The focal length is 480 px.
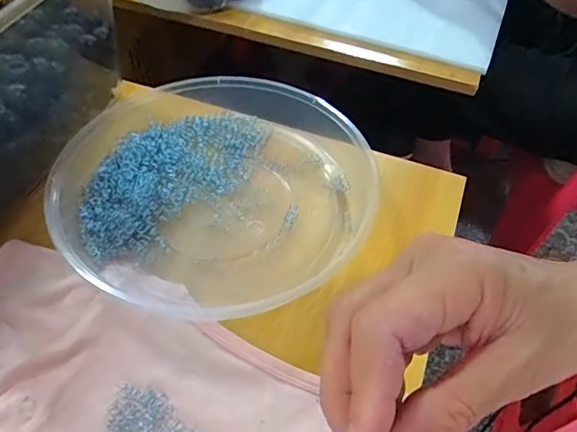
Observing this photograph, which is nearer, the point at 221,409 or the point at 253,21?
the point at 221,409

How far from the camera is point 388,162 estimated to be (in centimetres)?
42.7

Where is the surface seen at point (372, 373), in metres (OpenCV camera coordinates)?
(0.028, 0.052, 0.157)

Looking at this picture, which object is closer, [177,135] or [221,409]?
[221,409]

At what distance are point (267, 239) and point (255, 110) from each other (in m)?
0.147

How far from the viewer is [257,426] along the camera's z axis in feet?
0.938

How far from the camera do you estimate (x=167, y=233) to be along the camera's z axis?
362 millimetres

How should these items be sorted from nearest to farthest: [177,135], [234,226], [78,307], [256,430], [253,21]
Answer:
[256,430] → [78,307] → [234,226] → [177,135] → [253,21]

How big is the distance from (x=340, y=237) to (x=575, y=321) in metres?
0.199

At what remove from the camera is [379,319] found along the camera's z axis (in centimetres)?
16.2

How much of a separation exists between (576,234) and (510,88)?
48.9 cm

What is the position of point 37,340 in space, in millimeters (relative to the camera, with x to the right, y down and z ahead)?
(-161, 80, 311)

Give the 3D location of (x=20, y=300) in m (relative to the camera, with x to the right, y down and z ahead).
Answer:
(-0.182, 0.058, 0.330)

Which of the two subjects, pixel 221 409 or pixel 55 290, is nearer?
pixel 221 409

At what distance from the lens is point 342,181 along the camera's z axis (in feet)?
1.296

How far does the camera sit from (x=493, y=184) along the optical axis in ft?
3.818

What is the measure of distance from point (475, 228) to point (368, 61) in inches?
21.96

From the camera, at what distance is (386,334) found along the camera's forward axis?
0.521 ft

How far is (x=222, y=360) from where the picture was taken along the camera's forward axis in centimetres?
30.9

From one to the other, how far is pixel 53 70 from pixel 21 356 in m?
0.202

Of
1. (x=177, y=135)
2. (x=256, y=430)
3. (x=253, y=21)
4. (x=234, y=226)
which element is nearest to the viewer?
(x=256, y=430)

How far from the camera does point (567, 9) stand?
569 millimetres

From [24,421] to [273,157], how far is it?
262 mm
